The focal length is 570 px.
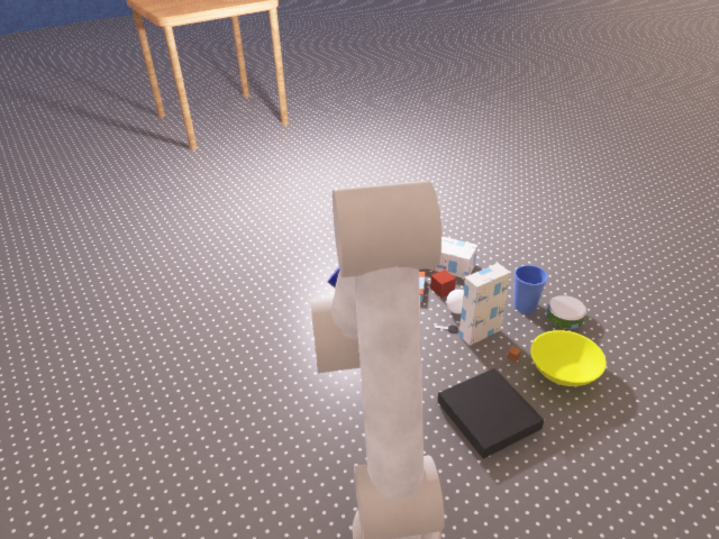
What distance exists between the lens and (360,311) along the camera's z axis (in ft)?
2.35

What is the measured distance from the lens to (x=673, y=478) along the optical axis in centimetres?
100.1

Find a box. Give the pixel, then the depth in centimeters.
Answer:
[490,412], 108.8 centimeters

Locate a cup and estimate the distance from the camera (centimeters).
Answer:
(526, 291), 130.4 centimeters

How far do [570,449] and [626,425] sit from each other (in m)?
0.13

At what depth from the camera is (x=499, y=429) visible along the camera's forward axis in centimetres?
105.7

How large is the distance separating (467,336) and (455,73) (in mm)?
1810

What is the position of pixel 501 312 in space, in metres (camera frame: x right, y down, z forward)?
(0.315, 0.096, 1.271)

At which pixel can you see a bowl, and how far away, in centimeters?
(567,357), 123.0 centimeters

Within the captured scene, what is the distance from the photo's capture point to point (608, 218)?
5.484 ft

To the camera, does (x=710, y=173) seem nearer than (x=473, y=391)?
No

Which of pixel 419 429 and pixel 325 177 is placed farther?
pixel 325 177

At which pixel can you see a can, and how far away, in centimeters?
(566, 312), 129.9 centimeters

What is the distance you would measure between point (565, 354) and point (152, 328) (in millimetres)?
938

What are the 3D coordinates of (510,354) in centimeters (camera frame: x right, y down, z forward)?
(32.4, 18.2, 122.7)

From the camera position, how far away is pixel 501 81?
8.549 ft

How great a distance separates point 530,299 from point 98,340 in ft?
3.28

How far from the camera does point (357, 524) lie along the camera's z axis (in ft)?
2.99

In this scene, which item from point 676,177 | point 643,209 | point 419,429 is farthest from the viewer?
point 676,177

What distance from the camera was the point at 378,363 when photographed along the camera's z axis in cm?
72.5

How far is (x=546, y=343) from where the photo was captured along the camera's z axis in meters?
1.24
